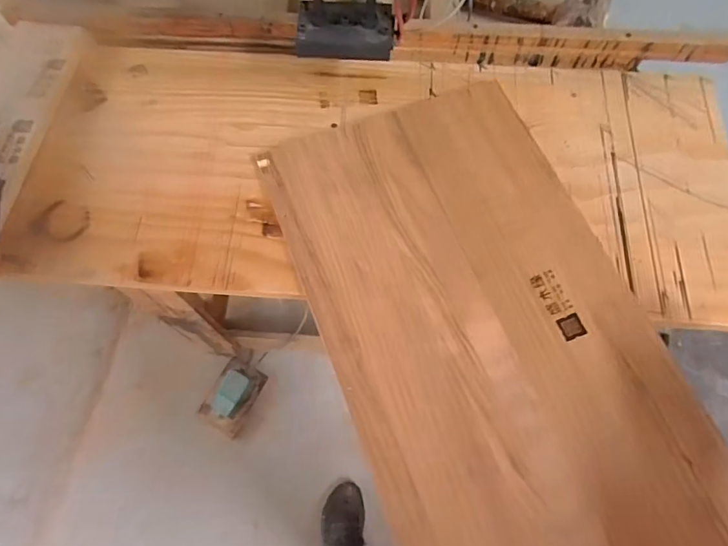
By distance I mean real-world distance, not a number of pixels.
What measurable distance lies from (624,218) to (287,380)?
0.90m

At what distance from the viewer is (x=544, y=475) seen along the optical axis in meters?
0.41

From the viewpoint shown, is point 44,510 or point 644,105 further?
point 44,510

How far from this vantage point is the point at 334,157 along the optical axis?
516 mm

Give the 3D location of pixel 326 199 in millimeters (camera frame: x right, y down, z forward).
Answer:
(-41, -78, 496)

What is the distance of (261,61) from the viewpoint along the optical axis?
0.58m

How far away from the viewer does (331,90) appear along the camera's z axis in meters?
0.57

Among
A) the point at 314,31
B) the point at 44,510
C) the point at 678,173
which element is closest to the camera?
the point at 314,31

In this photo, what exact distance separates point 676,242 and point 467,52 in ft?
1.08

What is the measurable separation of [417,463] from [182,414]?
0.97 m

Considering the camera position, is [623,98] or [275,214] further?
[623,98]

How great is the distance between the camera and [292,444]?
116.8 cm

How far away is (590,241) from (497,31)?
28.2 cm

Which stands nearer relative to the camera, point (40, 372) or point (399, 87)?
point (399, 87)

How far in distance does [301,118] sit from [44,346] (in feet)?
3.46

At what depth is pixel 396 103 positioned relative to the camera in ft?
1.83

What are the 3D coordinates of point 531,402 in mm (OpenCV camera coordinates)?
(150, 117, 427)

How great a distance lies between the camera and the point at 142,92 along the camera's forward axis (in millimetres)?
557

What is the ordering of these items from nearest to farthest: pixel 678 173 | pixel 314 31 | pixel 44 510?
pixel 314 31 < pixel 678 173 < pixel 44 510

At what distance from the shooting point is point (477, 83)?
0.56m

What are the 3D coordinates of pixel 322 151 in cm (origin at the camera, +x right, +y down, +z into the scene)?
(-4.8, -13.6, 52.0)

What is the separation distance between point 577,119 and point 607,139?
0.135ft

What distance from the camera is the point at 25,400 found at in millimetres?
1127
